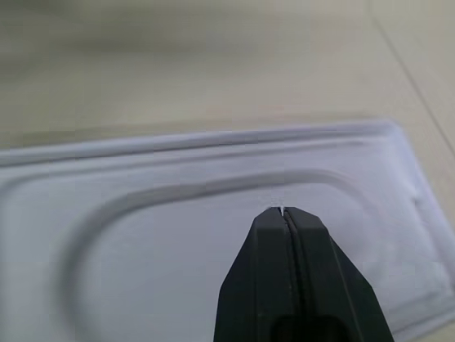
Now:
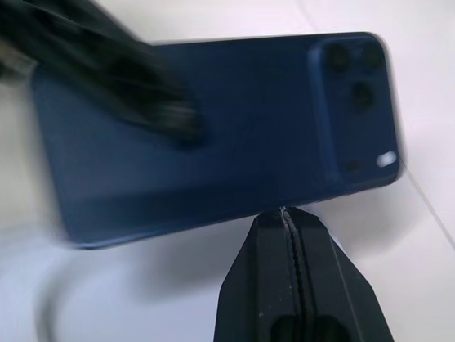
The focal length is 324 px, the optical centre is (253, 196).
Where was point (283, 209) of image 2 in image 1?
on the gripper
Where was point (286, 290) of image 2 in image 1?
on the gripper
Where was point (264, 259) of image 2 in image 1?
on the gripper
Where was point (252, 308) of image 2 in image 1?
on the gripper
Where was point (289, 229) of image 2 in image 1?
on the gripper
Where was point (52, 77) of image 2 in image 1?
out of view
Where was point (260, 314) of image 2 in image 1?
on the gripper
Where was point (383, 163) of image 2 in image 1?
out of view
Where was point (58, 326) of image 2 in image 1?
out of view
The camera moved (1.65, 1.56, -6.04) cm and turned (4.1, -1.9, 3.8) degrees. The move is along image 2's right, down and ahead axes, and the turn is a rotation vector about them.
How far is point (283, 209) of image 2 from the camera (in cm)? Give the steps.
Match in image 1: it moves with the camera, so can't triangulate
Estimated depth ≈ 8.8 cm
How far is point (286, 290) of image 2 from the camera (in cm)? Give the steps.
Match in image 1: it moves with the camera, so can't triangulate
Estimated depth ≈ 6.2 cm
